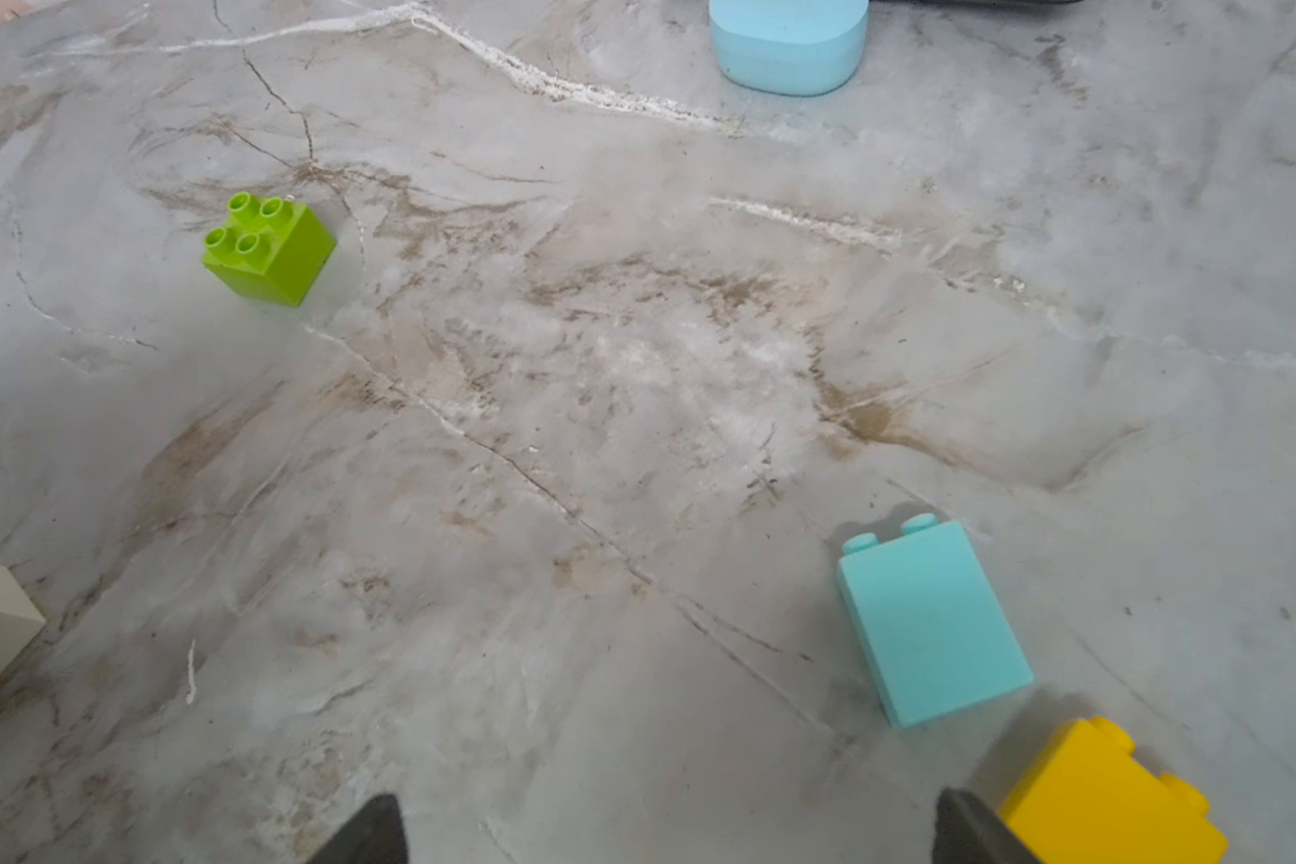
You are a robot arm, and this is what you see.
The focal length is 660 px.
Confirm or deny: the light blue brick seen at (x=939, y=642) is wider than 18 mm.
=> Yes.
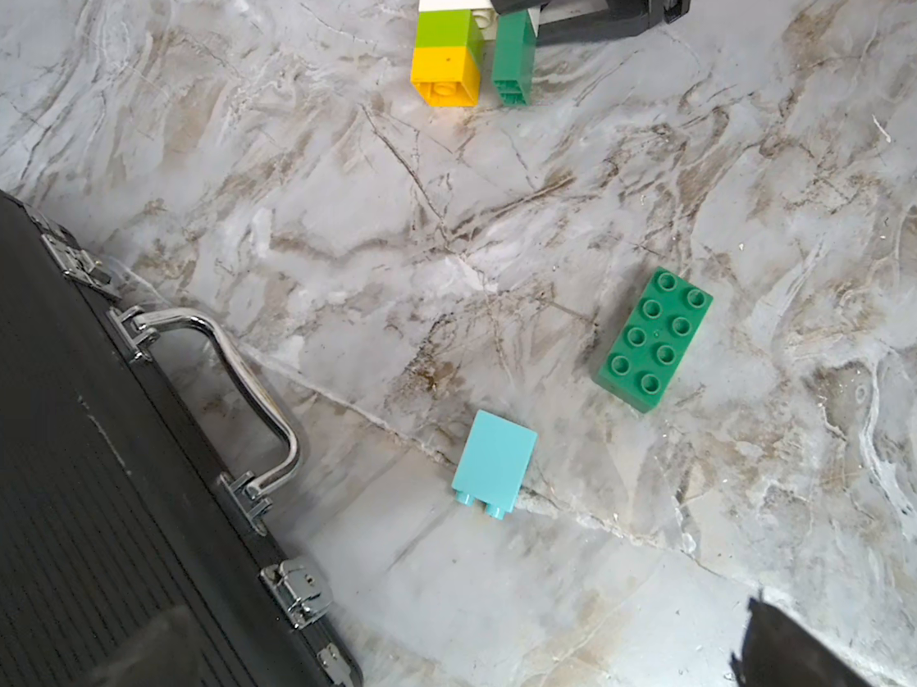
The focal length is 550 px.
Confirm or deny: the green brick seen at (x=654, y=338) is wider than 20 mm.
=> Yes.
